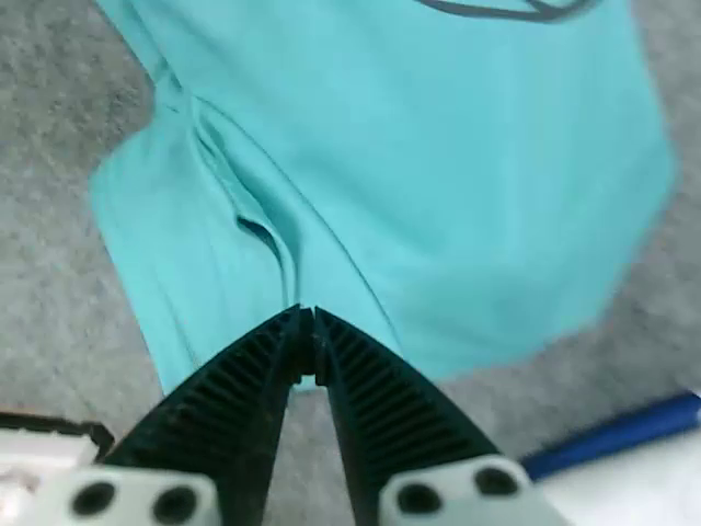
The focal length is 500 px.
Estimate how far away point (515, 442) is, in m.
0.239
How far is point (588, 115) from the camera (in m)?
0.171
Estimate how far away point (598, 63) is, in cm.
16.4
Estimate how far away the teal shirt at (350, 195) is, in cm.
18.7
